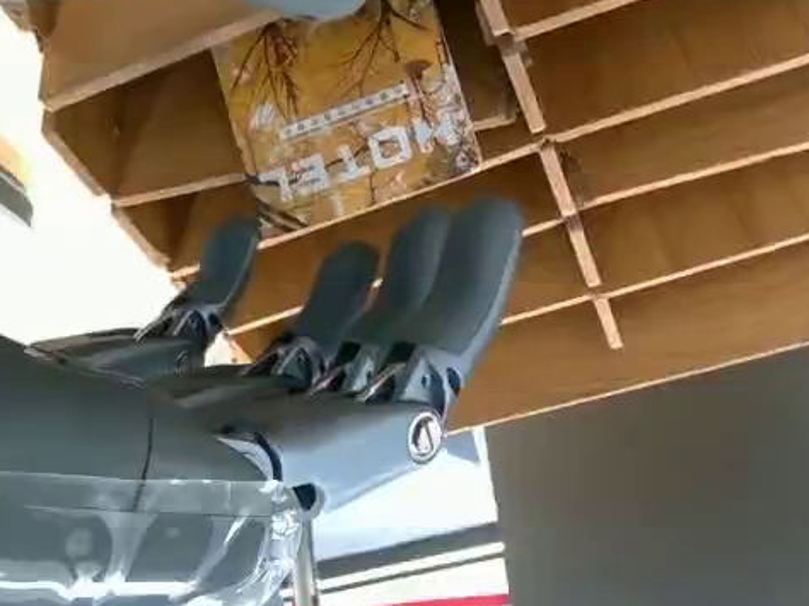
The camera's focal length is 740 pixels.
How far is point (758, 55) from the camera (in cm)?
15.6
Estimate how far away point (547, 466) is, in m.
0.29
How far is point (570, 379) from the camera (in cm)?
21.1
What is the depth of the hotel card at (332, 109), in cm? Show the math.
Real span ≈ 5.1 cm
Edge pixels: (238, 144), (453, 66)
Apparent span = √((453 − 238)² + (144 − 66)²) = 229 px
Distance from the camera = focal length × real span / apparent span = 740 × 5.1 / 229 = 16.5 cm
